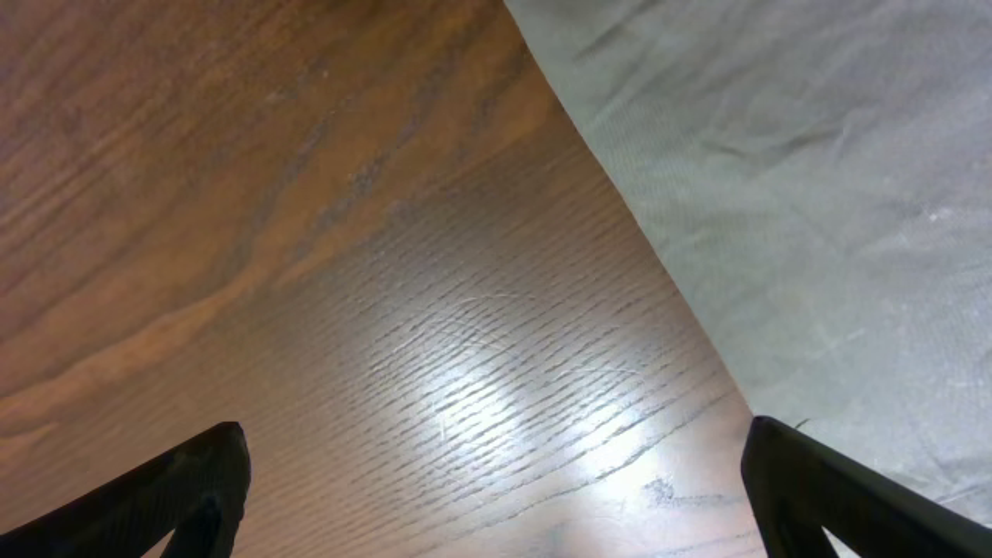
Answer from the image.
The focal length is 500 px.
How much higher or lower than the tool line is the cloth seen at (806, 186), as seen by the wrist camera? That's 0.021 m up, gripper frame.
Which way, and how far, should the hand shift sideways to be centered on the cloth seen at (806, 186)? 0.126 m to the right.
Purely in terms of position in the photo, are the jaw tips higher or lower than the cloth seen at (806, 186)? The jaw tips are lower in the photo.
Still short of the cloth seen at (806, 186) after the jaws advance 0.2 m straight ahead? No
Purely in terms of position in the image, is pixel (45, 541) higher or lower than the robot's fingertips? In the image, pixel (45, 541) appears lower than the robot's fingertips.
